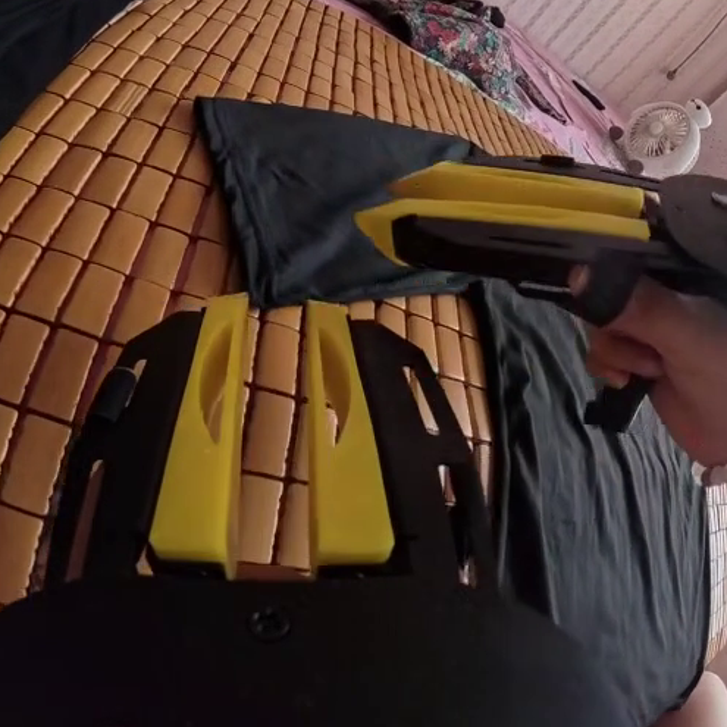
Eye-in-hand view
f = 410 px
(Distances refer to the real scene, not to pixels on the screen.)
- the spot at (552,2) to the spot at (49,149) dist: 1901 mm
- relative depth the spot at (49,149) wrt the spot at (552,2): -996 mm
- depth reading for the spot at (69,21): 168 mm
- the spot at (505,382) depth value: 286 mm
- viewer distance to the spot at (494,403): 278 mm
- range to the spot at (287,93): 294 mm
